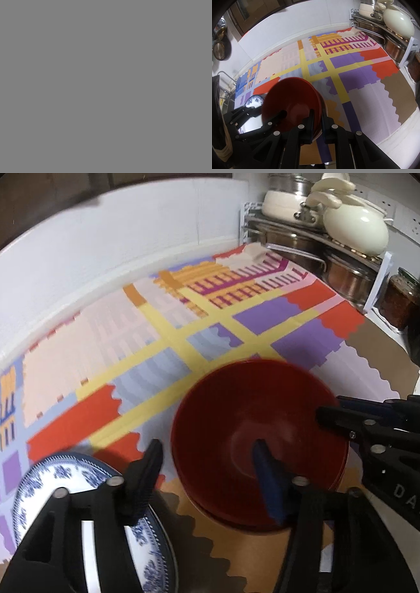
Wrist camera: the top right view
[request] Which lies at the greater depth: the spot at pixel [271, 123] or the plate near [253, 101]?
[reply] plate near [253, 101]
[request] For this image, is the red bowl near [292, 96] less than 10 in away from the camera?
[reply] yes
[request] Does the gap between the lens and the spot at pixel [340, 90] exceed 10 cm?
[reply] yes
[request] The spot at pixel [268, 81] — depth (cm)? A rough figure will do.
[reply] 29
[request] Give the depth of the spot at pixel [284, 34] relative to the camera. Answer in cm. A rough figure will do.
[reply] 34
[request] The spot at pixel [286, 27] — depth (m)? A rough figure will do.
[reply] 0.31
